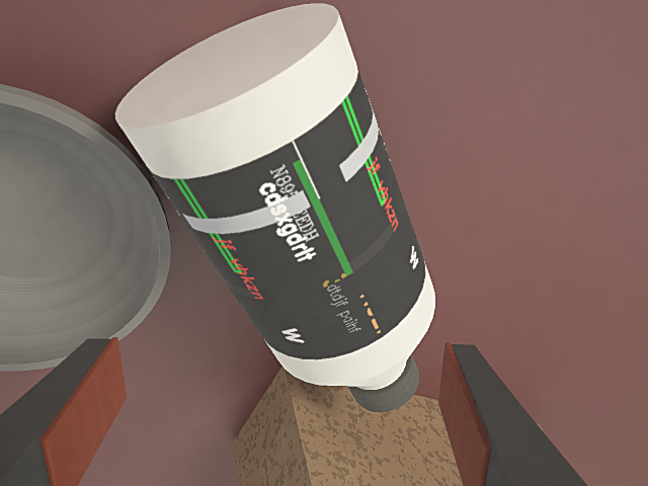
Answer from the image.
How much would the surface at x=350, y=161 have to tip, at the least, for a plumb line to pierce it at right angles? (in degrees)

36

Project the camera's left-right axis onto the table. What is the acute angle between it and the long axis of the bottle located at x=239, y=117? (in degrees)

69

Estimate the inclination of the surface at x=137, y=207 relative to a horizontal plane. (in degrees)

40

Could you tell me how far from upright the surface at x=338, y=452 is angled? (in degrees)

0

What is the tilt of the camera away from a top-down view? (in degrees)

36

